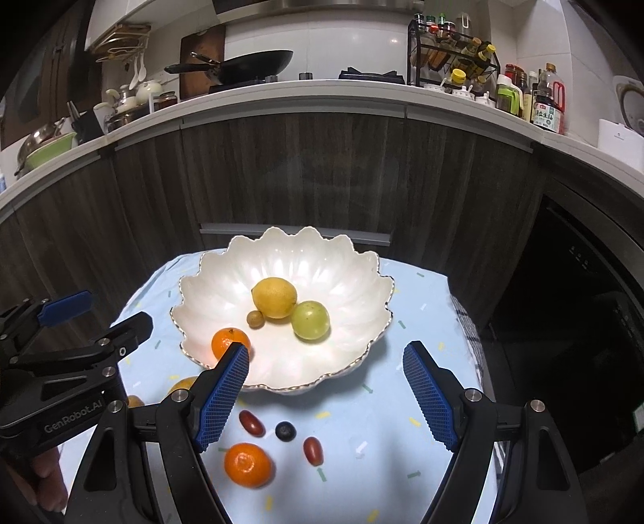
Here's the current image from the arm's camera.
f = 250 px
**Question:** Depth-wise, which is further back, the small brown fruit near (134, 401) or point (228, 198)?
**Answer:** point (228, 198)

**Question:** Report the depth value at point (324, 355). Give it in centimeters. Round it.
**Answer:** roughly 29 centimeters

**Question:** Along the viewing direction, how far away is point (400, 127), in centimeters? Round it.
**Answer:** roughly 47 centimeters

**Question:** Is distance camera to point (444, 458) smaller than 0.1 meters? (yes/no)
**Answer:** no

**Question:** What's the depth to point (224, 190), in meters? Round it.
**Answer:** roughly 0.63 meters

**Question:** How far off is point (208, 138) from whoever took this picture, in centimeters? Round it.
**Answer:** roughly 54 centimeters

